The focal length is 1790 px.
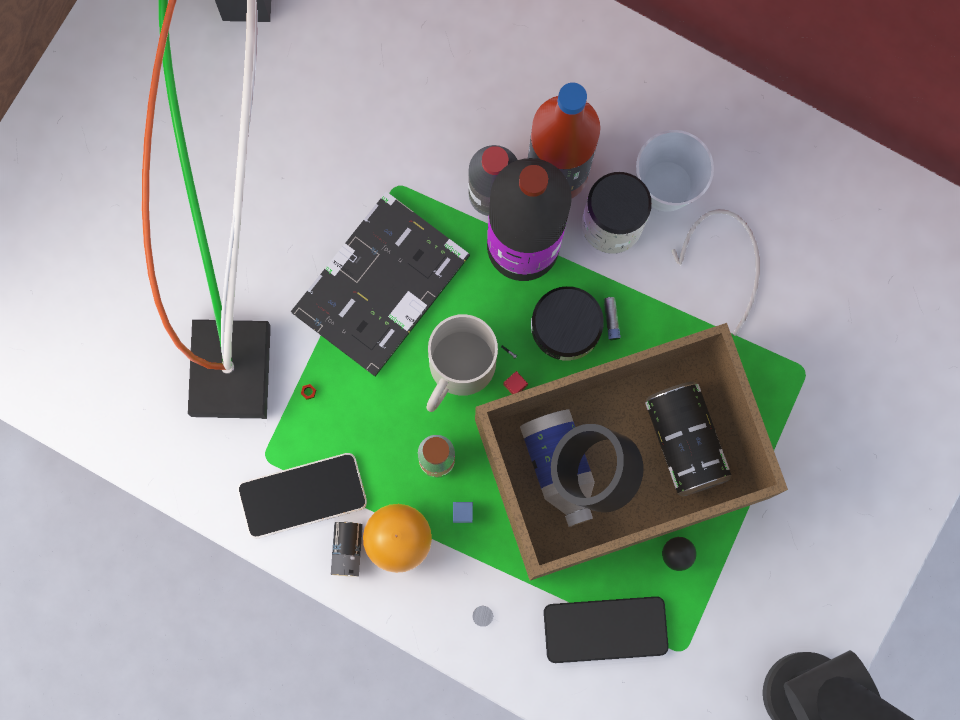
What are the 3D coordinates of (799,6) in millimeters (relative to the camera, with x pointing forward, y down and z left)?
(2028, -400, -361)

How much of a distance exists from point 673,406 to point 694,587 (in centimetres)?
21.8

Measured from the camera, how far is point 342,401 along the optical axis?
2.131m

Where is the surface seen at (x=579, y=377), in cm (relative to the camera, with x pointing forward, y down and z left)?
(201.8, 2.0, -11.2)

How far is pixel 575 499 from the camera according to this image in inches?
78.37

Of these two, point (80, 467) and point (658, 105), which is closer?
point (658, 105)

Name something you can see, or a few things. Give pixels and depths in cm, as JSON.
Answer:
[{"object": "phone", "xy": [302, 495], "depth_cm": 210.5}, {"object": "cube", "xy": [462, 512], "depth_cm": 208.9}]

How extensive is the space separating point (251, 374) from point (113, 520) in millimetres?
1028

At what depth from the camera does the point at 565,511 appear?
2072mm

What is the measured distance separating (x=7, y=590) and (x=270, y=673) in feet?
1.524

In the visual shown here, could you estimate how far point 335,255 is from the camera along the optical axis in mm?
2148

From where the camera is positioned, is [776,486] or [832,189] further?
[832,189]

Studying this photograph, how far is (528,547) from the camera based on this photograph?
6.519 ft

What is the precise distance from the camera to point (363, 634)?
3.008 meters

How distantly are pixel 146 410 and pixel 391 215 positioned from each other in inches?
14.68

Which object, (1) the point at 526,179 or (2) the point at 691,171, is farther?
(2) the point at 691,171

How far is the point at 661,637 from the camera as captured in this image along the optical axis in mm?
2083

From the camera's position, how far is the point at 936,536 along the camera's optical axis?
2.114m
